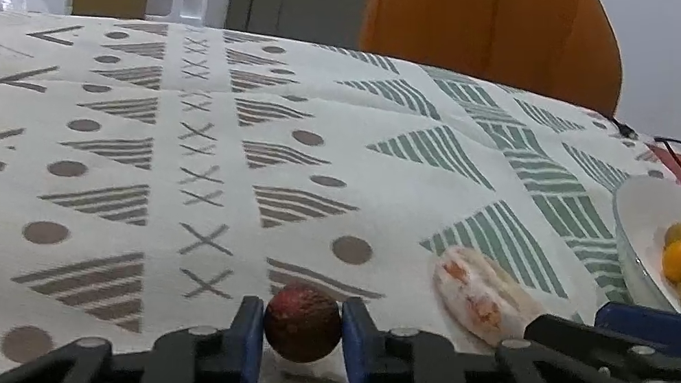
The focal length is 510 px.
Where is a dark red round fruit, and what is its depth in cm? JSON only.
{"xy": [301, 316], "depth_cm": 13.3}
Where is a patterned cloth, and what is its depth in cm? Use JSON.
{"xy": [11, 186], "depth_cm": 19.8}
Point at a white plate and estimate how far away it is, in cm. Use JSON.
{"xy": [648, 204], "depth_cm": 27.5}
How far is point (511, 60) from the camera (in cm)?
74.4
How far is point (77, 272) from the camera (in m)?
0.169
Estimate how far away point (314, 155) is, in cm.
27.9
